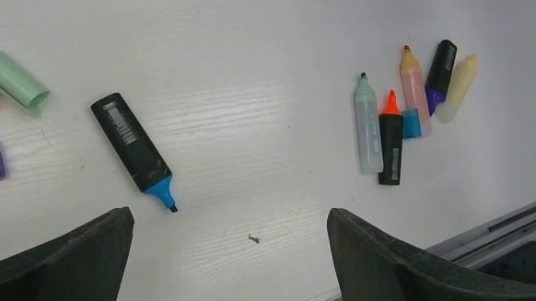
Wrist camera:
Input: What left-right shift would put the TCP in line with the green cap near x=3, y=72?
Options: 15 cm to the right | 15 cm to the left
Output: 15 cm to the left
Input: Question for the scene: gripper goes 27 cm ahead in its facing direction — is the green cap near x=3, y=72 still beyond it?
Options: No | Yes
Output: No
